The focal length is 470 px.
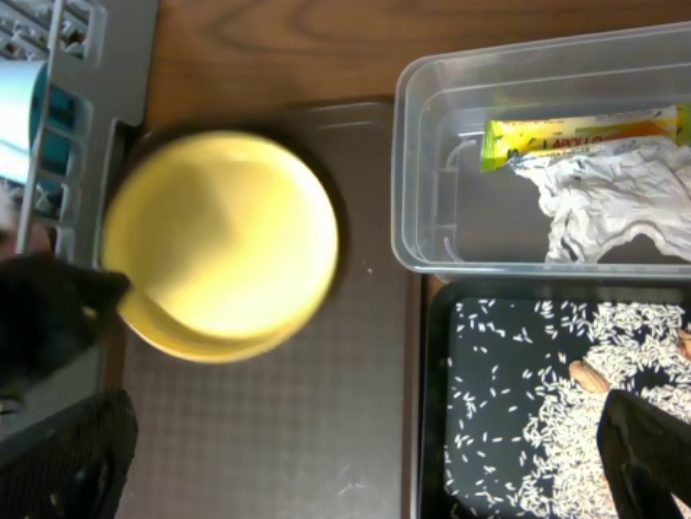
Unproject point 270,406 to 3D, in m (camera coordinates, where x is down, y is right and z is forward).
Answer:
(0.122, -0.062, 0.391)

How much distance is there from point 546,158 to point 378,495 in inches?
10.69

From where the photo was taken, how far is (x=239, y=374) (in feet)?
1.332

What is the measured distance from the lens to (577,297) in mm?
324

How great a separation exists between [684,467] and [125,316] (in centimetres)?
42.8

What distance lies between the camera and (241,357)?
390 mm

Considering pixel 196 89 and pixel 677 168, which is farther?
pixel 196 89

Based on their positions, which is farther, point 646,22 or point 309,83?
point 309,83

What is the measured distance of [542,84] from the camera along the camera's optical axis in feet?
0.985

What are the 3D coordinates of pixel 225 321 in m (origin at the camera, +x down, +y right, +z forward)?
(0.054, -0.105, 0.417)

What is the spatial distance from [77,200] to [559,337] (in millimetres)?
417

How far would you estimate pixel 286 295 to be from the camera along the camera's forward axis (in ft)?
1.306

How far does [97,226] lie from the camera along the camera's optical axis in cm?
44.2

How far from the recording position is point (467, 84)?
0.301 metres

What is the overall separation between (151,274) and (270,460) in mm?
201

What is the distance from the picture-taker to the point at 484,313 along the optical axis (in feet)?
1.131

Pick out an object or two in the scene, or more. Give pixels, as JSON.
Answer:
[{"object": "clear rectangular plastic tub", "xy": [407, 171]}]

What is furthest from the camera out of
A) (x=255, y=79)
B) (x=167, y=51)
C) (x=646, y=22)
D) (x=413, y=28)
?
(x=167, y=51)
